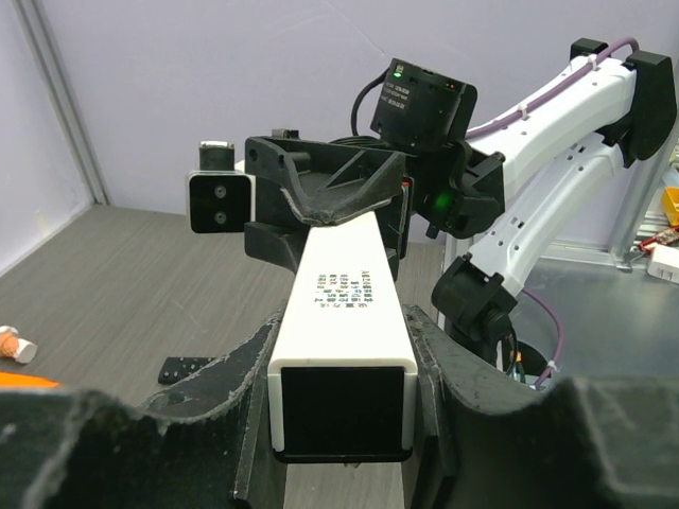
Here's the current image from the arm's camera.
How far back from the lens is pixel (88,316)?
a. 39.7 cm
b. 69.0 cm
b
Pixel (651,305) — depth?
a. 46.1 cm
b. 31.9 cm
c. 66.7 cm
d. 96.6 cm
c
What's the distance to pixel (126,112) from the camera position?
a. 86.5 cm
b. 181.3 cm
c. 19.7 cm
d. 41.3 cm
a
